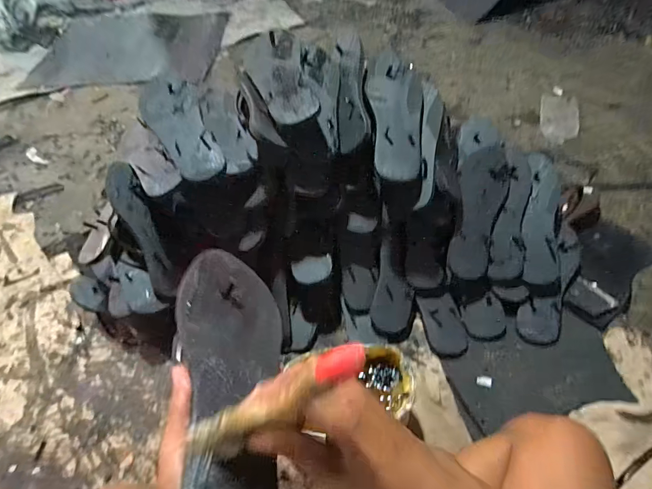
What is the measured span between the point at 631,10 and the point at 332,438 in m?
1.759

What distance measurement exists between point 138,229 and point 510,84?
1183mm

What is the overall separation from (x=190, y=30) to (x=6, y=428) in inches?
61.30

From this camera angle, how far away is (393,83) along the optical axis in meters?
0.648

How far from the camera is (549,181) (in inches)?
27.97

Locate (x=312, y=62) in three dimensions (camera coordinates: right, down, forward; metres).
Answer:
(-0.021, -0.311, 0.644)

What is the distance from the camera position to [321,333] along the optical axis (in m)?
0.725

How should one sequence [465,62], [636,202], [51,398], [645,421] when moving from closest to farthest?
[645,421], [51,398], [636,202], [465,62]

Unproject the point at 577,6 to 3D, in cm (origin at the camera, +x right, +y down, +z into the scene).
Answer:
(94.5, -89.2, 137.6)

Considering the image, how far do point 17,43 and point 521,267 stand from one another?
2042 mm

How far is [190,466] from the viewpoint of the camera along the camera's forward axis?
276 mm

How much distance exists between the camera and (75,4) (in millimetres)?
1769

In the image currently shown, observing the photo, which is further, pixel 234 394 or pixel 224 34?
pixel 224 34

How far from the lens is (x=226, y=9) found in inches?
66.76

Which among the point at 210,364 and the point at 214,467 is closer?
the point at 214,467

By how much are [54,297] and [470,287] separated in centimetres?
87.1

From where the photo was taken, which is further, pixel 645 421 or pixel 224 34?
pixel 224 34

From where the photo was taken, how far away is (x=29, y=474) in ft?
2.039

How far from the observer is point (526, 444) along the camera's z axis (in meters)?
0.453

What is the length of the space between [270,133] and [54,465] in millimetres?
641

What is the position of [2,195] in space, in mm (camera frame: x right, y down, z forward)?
(-885, -133, 1058)

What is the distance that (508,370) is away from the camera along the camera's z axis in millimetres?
645

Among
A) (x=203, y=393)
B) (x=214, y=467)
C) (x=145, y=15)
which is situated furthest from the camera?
(x=145, y=15)
